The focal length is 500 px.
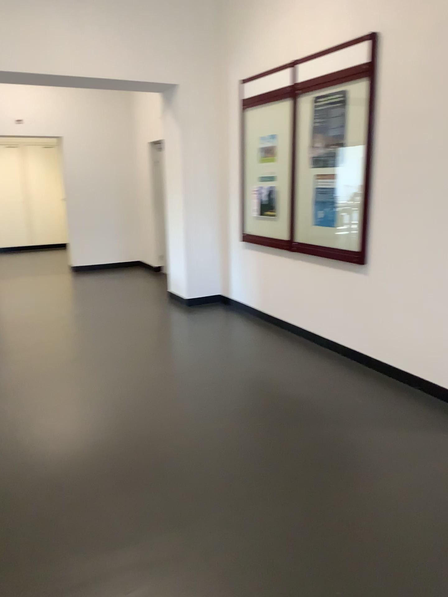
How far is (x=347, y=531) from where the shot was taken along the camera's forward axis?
2.06 meters

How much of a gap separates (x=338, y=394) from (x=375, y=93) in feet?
6.89

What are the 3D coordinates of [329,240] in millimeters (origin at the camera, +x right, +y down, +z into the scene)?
(850, -462, 4047)

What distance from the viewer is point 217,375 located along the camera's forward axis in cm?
373

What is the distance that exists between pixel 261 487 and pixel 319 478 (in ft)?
0.98

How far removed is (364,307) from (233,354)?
3.74 feet

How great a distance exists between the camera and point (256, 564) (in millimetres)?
1901

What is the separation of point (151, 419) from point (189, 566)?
1.22m

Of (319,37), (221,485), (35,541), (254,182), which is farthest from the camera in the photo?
(254,182)

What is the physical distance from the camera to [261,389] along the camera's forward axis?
137 inches

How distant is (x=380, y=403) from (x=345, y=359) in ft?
2.71

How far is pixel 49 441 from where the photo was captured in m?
2.82

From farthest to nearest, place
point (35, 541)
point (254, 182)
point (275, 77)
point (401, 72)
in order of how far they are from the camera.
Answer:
point (254, 182), point (275, 77), point (401, 72), point (35, 541)

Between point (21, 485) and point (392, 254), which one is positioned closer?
point (21, 485)

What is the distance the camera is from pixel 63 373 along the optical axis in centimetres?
382

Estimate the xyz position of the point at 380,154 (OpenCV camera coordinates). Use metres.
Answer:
(1.09, -1.00, 3.46)

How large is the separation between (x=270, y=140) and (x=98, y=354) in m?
2.48

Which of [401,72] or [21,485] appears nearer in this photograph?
[21,485]

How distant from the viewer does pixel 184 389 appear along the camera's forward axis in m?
3.49

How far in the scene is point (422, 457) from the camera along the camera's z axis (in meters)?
2.60

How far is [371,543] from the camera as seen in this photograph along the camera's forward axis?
1998 mm

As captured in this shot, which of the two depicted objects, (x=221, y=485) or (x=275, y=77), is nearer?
(x=221, y=485)

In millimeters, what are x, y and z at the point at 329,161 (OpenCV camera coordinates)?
(823, -1075, 3918)
